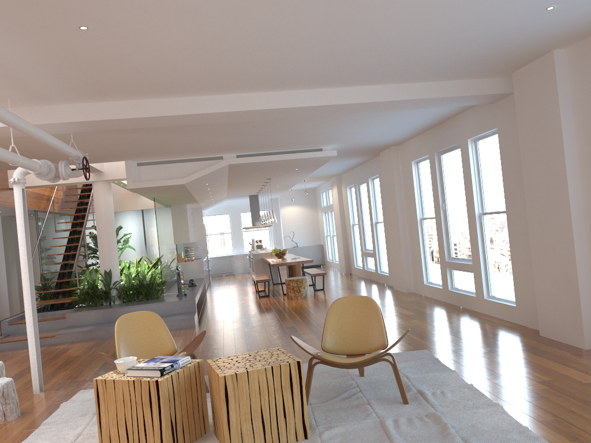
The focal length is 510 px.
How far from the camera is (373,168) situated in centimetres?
1108

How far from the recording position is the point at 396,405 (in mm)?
3795

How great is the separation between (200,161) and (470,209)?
426cm

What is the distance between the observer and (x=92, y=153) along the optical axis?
7152mm

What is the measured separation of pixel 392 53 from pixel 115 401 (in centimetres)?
347

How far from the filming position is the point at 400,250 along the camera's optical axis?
31.1 feet

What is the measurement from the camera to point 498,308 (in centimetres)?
644

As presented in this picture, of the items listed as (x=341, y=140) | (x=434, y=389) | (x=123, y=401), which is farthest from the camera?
(x=341, y=140)

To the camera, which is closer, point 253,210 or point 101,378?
point 101,378

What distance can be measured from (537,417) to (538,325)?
257cm

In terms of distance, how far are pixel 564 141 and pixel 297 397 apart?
343 cm

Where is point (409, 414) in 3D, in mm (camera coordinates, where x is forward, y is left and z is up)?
(3581, -798, -1351)

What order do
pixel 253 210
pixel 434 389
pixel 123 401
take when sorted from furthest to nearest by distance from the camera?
pixel 253 210 → pixel 434 389 → pixel 123 401

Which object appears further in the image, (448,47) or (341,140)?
(341,140)

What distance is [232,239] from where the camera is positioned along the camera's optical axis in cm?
1818

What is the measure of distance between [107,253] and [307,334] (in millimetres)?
4365

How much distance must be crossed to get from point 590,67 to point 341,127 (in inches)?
126

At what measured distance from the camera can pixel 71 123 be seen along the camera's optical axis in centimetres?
500

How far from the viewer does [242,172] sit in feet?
31.5

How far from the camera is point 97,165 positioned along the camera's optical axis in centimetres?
858

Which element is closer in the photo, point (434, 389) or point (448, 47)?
point (434, 389)

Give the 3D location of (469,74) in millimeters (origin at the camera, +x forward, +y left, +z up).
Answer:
(5332, -1813, 1530)

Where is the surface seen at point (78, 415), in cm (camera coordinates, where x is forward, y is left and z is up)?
(426, 180, -162)
